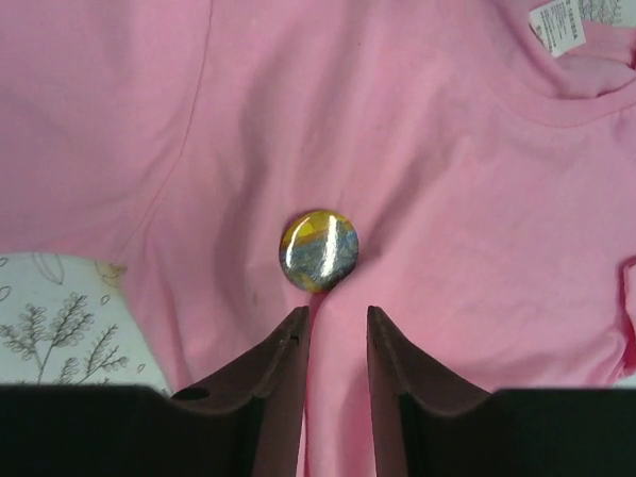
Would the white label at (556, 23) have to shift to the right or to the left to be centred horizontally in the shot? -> left
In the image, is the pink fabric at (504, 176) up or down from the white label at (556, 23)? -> down
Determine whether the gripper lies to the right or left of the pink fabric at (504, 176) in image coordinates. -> left
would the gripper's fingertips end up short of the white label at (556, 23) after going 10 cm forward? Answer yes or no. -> yes
